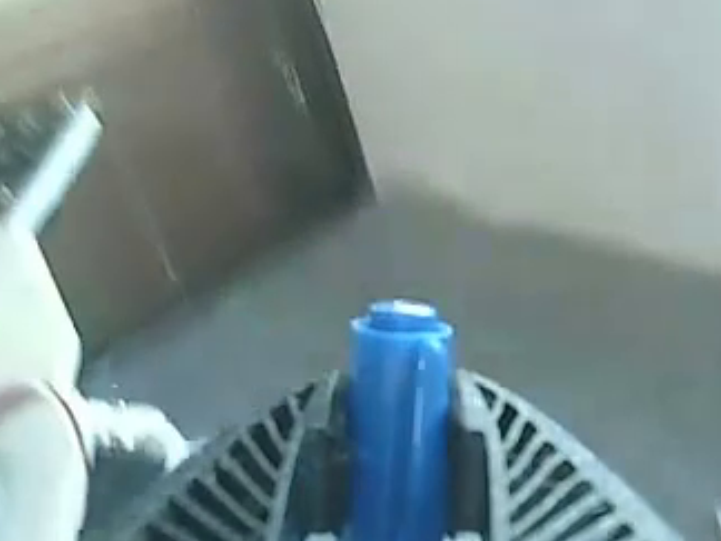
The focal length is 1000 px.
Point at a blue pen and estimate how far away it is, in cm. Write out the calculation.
Pixel: (390, 502)
Opposite edges: (348, 520), (453, 528)
Size in the image = √((453 - 348)² + (528 - 520)²) = 105 px
Physical size ≈ 1.3 cm
Depth = focal length × physical size / size in the image = 1000 × 1.3 / 105 = 12.4 cm
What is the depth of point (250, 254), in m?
0.851
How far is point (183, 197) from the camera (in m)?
0.821
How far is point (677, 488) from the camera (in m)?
0.501
